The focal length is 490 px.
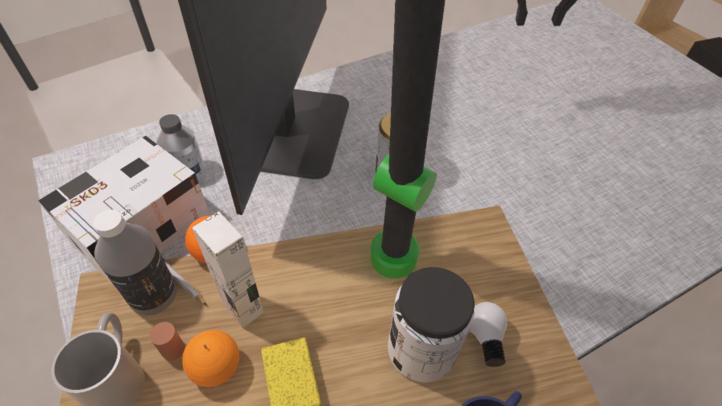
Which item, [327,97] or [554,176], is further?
[327,97]

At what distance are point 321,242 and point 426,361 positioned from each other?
262mm

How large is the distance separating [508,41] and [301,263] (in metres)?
0.728

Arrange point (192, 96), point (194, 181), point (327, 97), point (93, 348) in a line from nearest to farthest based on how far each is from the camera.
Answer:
point (93, 348) → point (194, 181) → point (327, 97) → point (192, 96)

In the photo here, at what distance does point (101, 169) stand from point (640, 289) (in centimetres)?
79.2

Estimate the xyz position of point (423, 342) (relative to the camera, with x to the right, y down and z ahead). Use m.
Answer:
(0.067, 0.150, 0.529)

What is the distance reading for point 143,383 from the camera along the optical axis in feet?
1.997

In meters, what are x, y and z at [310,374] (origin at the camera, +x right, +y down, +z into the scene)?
(-0.061, 0.207, 0.593)

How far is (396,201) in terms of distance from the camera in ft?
1.975

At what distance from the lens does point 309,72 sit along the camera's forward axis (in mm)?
2401

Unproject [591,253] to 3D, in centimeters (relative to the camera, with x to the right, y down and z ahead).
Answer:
(35.3, 7.7, 75.4)

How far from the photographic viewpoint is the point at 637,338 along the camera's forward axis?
1572 millimetres

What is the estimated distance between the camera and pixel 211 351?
57.7 centimetres

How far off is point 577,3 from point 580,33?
0.137 metres

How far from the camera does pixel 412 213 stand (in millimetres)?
623

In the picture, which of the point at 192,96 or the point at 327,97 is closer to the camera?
the point at 327,97

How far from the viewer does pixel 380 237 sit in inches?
28.26

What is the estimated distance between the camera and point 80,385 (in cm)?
59.0

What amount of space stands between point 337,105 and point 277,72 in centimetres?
22.8

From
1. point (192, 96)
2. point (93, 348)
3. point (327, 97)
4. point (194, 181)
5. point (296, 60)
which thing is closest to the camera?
point (93, 348)

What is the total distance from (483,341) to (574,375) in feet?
0.418

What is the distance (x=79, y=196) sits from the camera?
66.7cm

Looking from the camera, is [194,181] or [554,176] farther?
[554,176]
